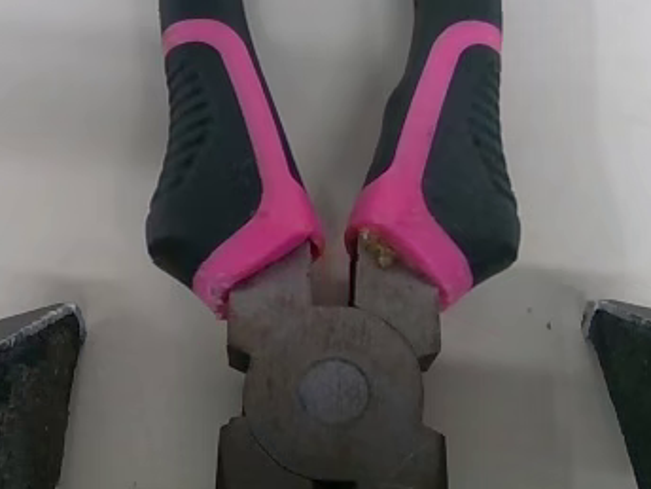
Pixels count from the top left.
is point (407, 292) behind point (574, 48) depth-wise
No.
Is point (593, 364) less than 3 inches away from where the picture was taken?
No.
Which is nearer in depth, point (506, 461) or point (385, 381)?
Point (385, 381).
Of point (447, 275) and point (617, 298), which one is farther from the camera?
Point (617, 298).
